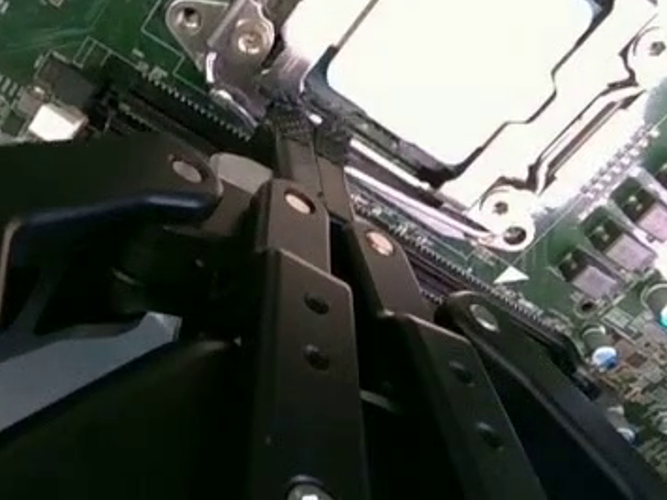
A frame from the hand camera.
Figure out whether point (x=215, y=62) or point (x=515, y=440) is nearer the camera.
point (x=515, y=440)
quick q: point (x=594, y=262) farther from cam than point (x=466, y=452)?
yes
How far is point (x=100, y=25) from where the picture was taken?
5.9 inches
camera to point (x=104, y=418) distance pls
2.8 inches
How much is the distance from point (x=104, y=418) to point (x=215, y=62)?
3.9 inches
